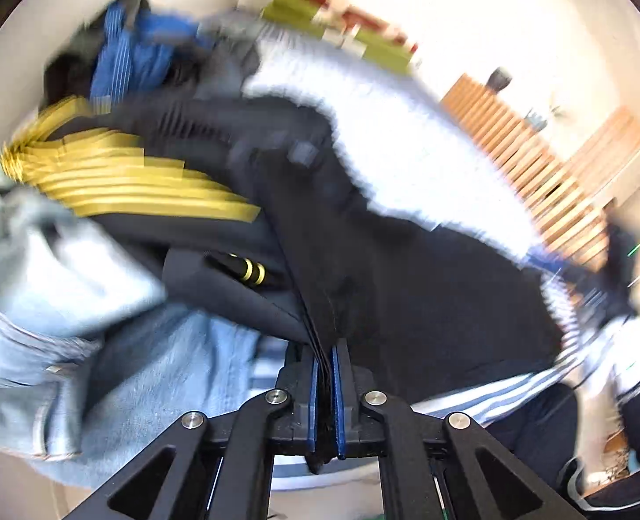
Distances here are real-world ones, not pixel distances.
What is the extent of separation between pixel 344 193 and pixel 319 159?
0.122 feet

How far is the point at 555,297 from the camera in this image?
412 millimetres

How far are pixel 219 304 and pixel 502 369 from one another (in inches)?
9.51

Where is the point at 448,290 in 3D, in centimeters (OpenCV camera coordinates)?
(11.4, 2.7, 22.1)

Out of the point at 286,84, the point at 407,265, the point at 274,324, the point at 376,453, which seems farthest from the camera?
the point at 286,84

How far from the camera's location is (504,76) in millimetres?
1316

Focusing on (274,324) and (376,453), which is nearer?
(376,453)

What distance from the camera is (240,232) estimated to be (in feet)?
0.464

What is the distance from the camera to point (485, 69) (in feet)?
4.525

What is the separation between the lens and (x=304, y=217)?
17.3cm

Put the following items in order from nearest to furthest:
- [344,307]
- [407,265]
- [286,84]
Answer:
[344,307] < [407,265] < [286,84]

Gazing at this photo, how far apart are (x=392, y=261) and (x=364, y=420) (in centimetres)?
16.8

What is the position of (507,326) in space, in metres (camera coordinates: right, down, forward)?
(0.195, 0.068, 0.225)

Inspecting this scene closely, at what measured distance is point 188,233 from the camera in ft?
0.422

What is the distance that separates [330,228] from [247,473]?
6.60 inches

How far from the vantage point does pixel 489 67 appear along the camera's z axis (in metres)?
1.354

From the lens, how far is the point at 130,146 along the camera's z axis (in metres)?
0.149

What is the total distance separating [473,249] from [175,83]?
0.421 meters

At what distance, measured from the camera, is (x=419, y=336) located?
0.602 feet

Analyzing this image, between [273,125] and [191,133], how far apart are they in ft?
0.245

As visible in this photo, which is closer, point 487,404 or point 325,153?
point 487,404

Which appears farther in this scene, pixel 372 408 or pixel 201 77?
pixel 201 77

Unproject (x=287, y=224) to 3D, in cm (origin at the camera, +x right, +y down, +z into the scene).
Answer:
(-1.9, -2.0, 15.1)
